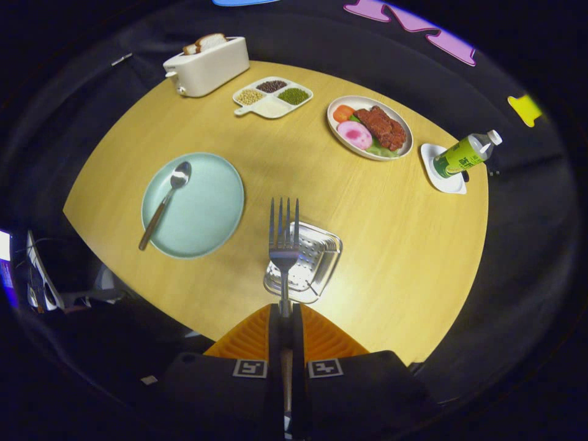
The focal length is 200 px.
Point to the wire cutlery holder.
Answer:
(314,269)

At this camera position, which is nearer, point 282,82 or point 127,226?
point 127,226

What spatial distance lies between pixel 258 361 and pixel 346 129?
1.457 feet

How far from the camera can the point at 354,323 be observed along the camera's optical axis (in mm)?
302

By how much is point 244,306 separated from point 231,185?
24.3cm

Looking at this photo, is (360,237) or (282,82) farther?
(282,82)

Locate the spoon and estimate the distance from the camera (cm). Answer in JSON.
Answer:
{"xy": [165, 203], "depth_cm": 32.0}

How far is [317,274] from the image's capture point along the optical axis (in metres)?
0.309

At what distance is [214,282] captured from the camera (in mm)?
309

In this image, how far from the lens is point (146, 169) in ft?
1.130

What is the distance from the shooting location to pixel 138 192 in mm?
333

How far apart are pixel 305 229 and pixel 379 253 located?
15.2cm

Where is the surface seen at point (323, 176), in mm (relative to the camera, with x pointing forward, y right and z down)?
(367, 56, -96)

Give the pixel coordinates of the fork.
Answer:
(283,245)

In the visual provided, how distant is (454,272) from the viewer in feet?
1.081

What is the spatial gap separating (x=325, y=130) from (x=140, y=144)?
17.69 inches

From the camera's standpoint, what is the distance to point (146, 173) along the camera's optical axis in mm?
342

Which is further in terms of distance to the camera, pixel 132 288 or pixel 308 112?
pixel 308 112

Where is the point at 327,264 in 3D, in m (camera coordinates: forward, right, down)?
(0.310, 0.055, 0.081)

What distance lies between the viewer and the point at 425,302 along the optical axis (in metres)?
0.313

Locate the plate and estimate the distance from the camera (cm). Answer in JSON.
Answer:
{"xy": [204, 214], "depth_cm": 33.1}
